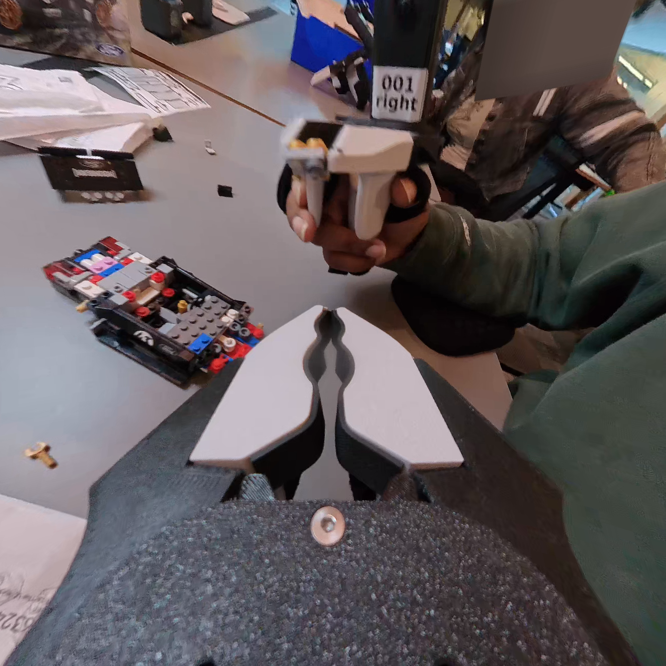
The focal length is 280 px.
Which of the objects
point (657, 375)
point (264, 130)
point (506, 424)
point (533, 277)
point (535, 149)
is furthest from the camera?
point (535, 149)

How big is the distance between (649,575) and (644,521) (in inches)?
1.15

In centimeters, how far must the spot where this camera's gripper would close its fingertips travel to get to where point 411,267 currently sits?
18.2

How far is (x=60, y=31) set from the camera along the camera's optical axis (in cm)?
33.2

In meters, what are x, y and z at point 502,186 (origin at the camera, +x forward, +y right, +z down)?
(0.857, 0.519, -0.448)

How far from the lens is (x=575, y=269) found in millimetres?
308

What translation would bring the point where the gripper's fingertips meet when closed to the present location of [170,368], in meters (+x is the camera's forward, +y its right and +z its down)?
(0.045, -0.108, 0.033)

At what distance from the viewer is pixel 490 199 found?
35.01 inches

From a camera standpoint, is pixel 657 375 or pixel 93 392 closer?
pixel 93 392

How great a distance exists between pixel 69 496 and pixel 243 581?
0.519 ft

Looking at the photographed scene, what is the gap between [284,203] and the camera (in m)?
0.197

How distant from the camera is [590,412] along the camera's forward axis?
23.0cm

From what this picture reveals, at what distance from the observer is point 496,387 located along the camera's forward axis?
319mm

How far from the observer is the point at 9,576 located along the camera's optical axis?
0.115 meters

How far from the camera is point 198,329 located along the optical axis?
0.190 meters

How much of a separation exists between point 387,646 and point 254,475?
1.38 inches

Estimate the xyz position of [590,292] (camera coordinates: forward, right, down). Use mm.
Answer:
(290, 267, -42)

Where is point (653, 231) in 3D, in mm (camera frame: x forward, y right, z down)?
(261, 299, -94)

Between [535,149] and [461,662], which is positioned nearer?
[461,662]

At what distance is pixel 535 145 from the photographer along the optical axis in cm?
76.9

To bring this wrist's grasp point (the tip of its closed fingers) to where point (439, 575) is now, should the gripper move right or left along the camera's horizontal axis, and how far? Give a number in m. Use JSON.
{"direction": "right", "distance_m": 0.018}

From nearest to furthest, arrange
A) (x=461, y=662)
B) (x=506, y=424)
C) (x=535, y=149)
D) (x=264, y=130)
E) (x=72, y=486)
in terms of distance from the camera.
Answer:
(x=461, y=662)
(x=72, y=486)
(x=506, y=424)
(x=264, y=130)
(x=535, y=149)

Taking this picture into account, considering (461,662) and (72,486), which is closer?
(461,662)

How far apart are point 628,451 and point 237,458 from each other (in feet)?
0.913

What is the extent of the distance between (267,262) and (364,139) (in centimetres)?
18.4

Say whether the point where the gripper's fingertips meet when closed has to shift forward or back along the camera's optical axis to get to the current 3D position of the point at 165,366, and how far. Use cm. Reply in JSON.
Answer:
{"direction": "forward", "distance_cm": 4.4}

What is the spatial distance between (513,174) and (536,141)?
0.094 meters
